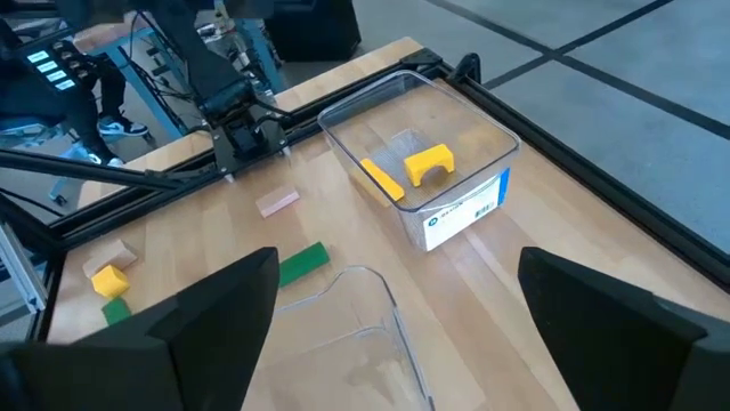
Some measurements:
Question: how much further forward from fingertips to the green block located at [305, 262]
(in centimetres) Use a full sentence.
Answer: The forward offset of the green block located at [305, 262] from the gripper's fingertips along the tool axis is 31.2cm.

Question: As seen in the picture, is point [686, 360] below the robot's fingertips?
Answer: Yes.

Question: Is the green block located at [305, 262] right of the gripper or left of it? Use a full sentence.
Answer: From the hand's current position, the green block located at [305, 262] is to the left.

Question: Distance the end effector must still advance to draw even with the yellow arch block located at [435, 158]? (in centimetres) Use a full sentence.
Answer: To be level with the yellow arch block located at [435, 158], the gripper must still advance 39.1cm.

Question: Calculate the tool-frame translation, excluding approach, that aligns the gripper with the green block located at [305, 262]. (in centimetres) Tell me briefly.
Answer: You'd move 8.5cm left and 17.6cm down.

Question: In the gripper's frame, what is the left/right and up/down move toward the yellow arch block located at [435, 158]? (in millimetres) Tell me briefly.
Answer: Shift 85mm right and 62mm down.

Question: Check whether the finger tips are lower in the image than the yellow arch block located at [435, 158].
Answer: Yes.

